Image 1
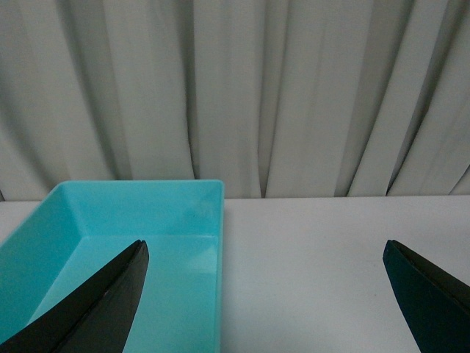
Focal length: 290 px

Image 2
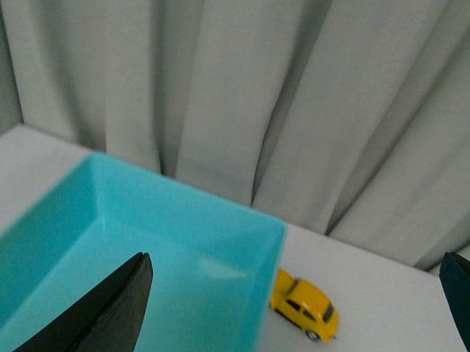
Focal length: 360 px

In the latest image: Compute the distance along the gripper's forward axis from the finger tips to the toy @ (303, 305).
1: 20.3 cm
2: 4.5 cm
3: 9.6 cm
1
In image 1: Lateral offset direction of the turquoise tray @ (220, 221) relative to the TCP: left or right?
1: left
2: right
1
